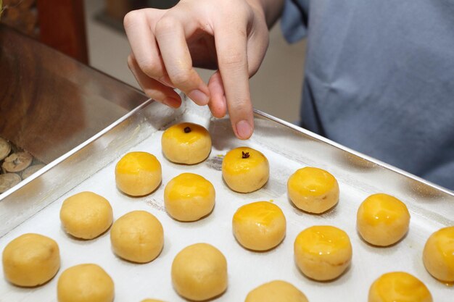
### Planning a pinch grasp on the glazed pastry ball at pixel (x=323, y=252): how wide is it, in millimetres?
Roughly 36 millimetres.

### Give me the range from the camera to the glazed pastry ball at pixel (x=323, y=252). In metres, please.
The depth is 0.509 metres.

